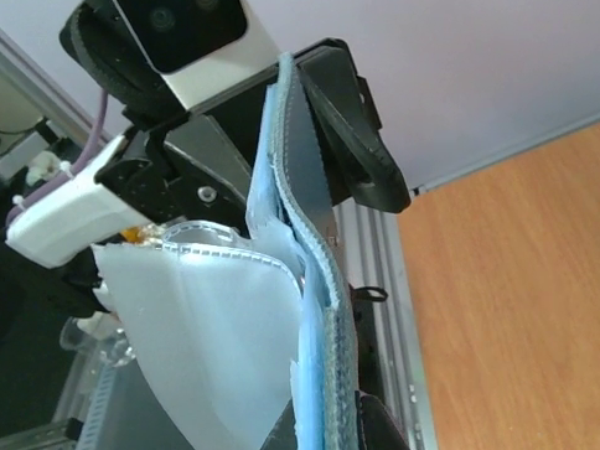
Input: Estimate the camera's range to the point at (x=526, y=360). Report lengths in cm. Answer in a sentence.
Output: The point at (x=526, y=360) sits 46.9 cm from the camera.
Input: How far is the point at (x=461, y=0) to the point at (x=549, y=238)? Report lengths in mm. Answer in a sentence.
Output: The 3D distance between the point at (x=461, y=0) and the point at (x=549, y=238) comes to 302 mm.
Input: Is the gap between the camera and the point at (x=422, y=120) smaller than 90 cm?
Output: Yes.
